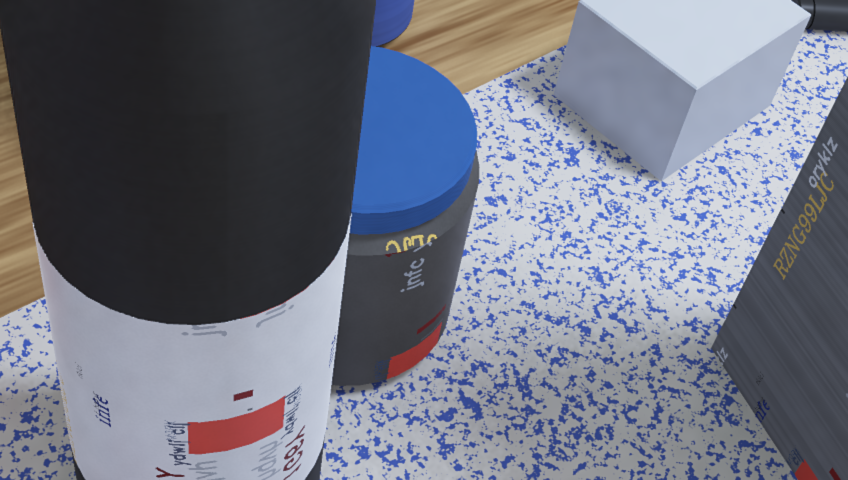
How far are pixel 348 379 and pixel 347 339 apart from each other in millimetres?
27

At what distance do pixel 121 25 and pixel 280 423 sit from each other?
0.524ft

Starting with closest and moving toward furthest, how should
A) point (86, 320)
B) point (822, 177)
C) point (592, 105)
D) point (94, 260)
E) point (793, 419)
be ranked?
1. point (94, 260)
2. point (86, 320)
3. point (822, 177)
4. point (793, 419)
5. point (592, 105)

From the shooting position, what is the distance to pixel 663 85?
0.578 metres

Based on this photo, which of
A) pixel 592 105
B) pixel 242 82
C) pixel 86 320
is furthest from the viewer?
pixel 592 105

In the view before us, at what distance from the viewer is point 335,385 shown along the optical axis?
518 millimetres

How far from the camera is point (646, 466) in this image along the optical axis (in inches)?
20.13

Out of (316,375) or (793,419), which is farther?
(793,419)

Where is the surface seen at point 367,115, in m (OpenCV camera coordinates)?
(-0.020, -0.044, 0.464)

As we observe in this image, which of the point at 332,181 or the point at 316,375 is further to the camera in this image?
the point at 316,375

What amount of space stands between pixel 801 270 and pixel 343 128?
0.229 metres

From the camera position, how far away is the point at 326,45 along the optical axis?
292 millimetres

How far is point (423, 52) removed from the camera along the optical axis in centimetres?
64.7

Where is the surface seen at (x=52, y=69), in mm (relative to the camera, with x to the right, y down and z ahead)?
(-80, -37, 283)

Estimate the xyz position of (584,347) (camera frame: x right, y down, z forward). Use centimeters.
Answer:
(6.6, 4.5, 54.4)

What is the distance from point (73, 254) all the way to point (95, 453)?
0.333 feet

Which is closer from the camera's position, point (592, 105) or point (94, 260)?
point (94, 260)

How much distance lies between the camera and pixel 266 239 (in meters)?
0.323

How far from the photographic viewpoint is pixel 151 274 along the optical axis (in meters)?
0.325

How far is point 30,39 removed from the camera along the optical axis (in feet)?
0.936

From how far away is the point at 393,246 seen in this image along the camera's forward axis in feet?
1.480

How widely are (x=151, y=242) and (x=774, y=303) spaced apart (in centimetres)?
27.3

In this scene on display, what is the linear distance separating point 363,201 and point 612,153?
0.697ft
